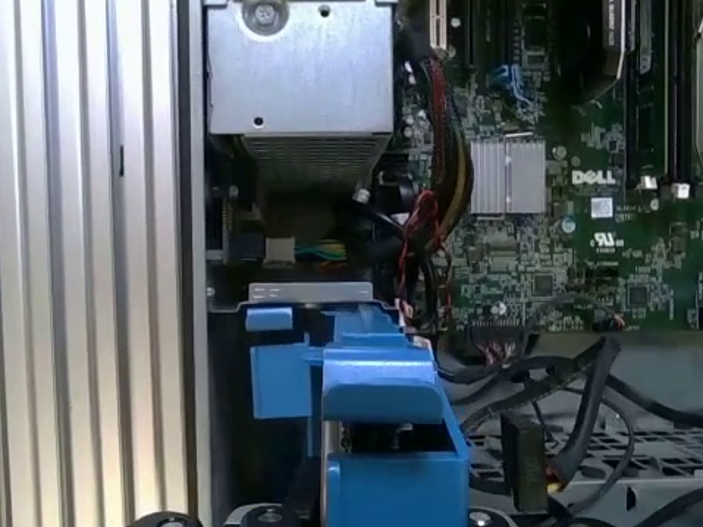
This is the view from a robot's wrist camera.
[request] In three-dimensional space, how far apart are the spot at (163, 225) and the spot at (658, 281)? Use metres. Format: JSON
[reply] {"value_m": 0.303}
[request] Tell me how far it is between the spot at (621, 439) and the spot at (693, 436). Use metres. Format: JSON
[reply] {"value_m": 0.037}
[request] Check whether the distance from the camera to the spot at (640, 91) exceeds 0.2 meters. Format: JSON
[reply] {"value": true}
